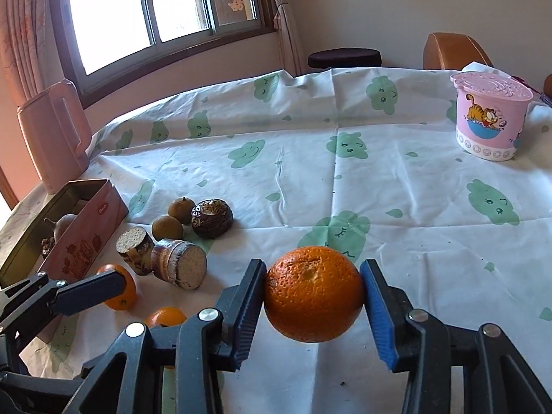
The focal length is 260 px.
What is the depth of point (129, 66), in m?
1.000
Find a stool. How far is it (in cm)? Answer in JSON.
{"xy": [346, 57], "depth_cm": 171.2}
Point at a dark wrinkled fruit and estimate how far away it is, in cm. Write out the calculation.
Position in the image: (211, 215)
Edge pixels: (212, 199), (212, 238)
Size in pixels = 238 - 199 = 39 px
Physical size ~ 3.2 cm
Distance = focal length * physical size / size in pixels = 260 * 3.2 / 39 = 21.3 cm
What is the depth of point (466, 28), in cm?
153.1
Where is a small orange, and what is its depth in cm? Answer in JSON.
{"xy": [313, 293], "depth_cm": 9.6}
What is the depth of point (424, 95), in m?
0.317
